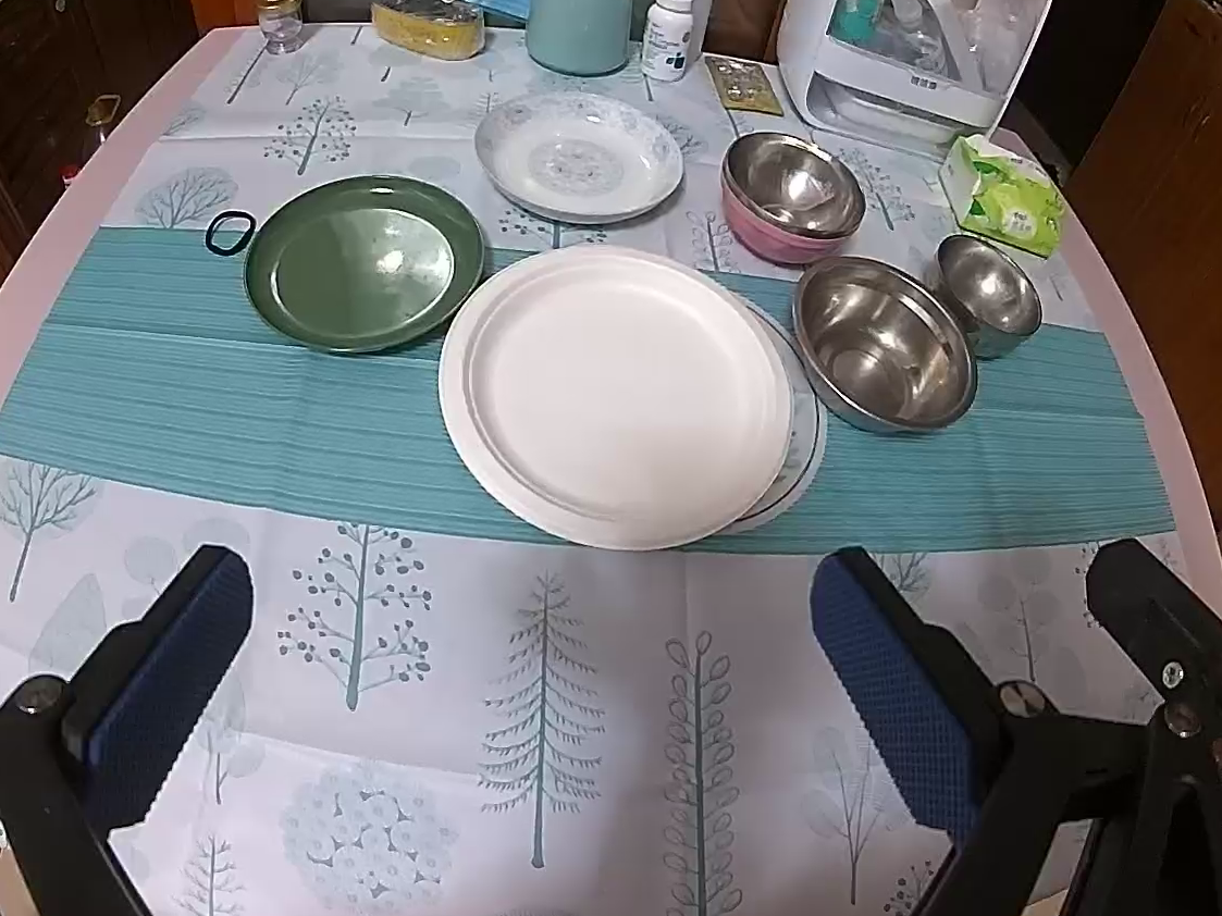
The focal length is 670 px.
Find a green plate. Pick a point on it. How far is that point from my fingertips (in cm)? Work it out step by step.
Where the fingertips would meet: pixel (523, 538), depth ≈ 13.1 cm
Green plate: pixel (362, 262), depth ≈ 47.5 cm
Forward = object depth - fingertip depth = 47.5 - 13.1 = 34.4 cm
Right of the fingertips ≈ -11.8 cm
Down from the fingertips ≈ -10.9 cm
Distance = √(forward² + right² + down²) = √(34.4² + (-11.8)² + (-10.9)²) = 38.0 cm
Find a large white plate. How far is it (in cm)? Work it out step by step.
Location: (616, 399)
Opposite edges: (439, 379), (790, 418)
Span in pixels = √((790 - 439)² + (418 - 379)²) = 353 px
Real span ≈ 23.0 cm
Distance from the camera = focal length × real span / span in pixels = 670 × 23.0 / 353 = 43.7 cm
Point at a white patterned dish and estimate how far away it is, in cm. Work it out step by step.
Location: (585, 159)
Opposite edges: (483, 167), (679, 150)
Span in pixels = √((679 - 483)² + (167 - 150)²) = 197 px
Real span ≈ 17.1 cm
Distance from the camera = focal length × real span / span in pixels = 670 × 17.1 / 197 = 58.2 cm
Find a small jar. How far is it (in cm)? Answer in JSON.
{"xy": [278, 12], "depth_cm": 64.3}
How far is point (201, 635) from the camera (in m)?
0.09
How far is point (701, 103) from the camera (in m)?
0.65
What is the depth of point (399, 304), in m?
0.46
